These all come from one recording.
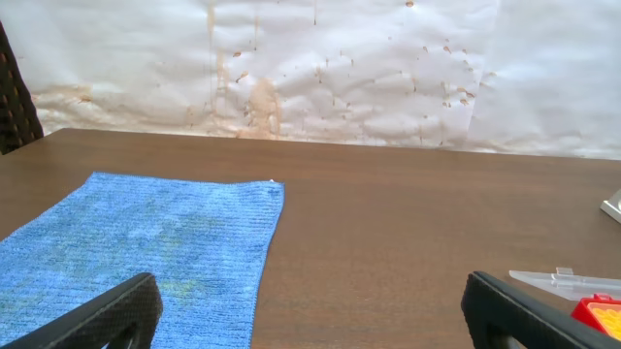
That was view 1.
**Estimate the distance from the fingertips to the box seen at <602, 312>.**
~28.0 cm

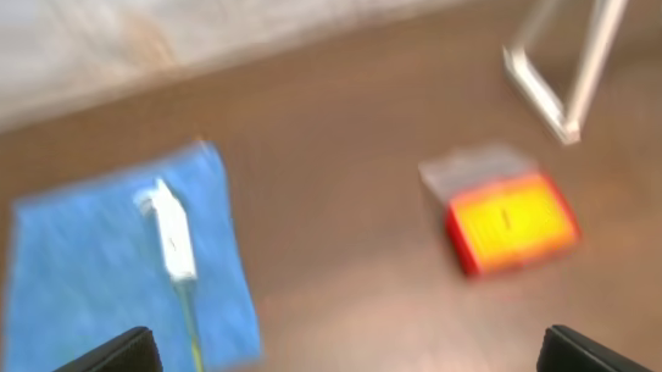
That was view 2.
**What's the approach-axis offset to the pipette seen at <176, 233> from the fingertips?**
~33.2 cm

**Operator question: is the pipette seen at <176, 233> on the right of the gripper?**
no

